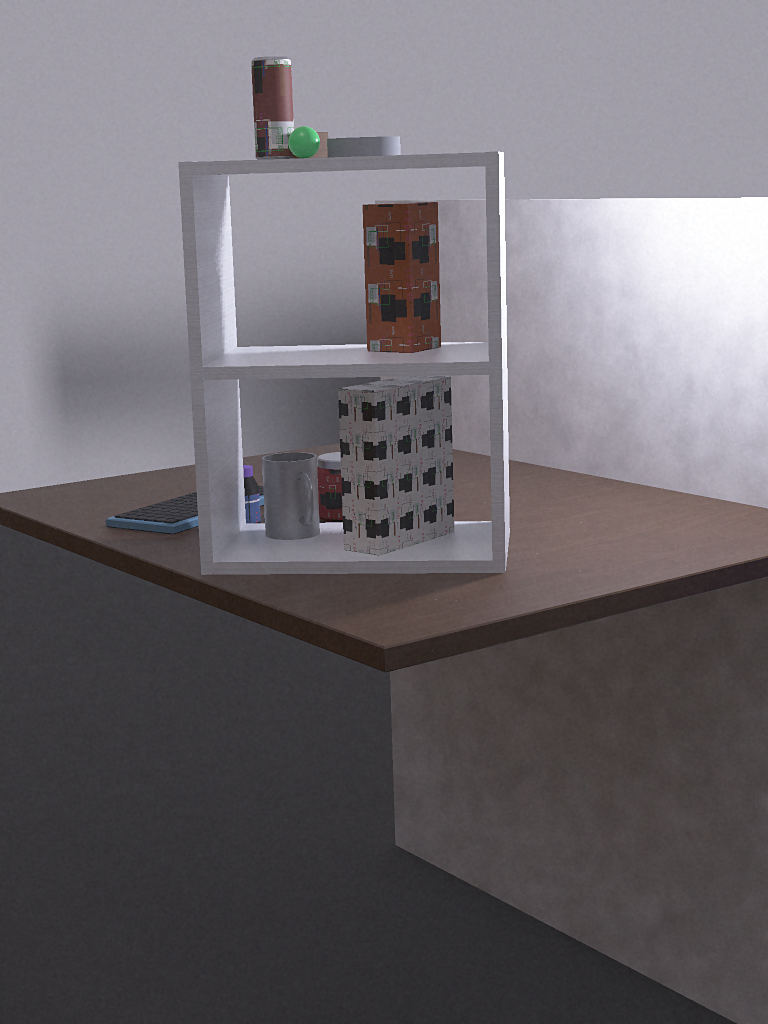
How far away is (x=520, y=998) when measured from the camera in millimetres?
2765

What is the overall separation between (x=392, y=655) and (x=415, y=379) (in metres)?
0.531

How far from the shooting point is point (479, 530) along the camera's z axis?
228.4cm

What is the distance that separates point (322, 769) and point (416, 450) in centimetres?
181.1

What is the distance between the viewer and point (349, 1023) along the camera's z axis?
8.862ft

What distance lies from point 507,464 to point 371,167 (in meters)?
0.470

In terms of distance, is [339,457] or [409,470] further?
[339,457]

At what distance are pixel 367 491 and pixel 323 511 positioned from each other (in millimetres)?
309

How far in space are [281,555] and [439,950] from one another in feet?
3.577

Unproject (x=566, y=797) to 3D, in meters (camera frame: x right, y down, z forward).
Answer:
(0.328, 0.513, 2.933)

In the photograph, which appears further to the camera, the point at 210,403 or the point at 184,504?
the point at 184,504

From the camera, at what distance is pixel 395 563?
2.123m

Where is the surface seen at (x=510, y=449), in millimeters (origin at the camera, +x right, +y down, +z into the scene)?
(226, -112, 2918)

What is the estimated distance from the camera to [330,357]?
2.157 meters

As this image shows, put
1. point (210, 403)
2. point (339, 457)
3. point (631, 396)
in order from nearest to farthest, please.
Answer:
point (210, 403), point (339, 457), point (631, 396)

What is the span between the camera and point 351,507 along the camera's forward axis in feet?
7.115

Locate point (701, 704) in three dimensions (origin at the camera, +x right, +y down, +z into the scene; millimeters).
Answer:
(510, 309, 2622)

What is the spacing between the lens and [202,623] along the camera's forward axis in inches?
202.59

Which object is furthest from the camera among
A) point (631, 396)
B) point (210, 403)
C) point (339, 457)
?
point (631, 396)

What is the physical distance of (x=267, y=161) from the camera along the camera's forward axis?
79.98 inches

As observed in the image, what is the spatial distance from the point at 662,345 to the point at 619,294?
4.84 inches

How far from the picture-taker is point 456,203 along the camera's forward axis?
294.0 centimetres
